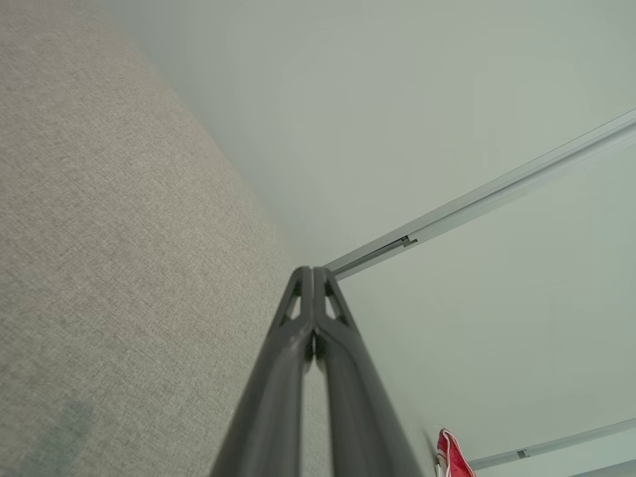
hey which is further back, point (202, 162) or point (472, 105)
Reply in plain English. Point (472, 105), I'd say.
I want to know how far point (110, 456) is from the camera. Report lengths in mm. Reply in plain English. 144 mm, roughly.
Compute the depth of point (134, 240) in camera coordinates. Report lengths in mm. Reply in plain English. Maybe 205 mm.
